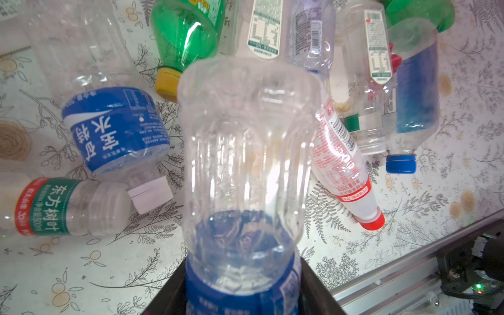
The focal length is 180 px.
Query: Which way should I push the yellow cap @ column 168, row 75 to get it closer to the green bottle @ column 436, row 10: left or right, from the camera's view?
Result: right
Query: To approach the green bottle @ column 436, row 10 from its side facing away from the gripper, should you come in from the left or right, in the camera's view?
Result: right
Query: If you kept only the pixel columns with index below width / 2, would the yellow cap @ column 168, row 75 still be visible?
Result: yes
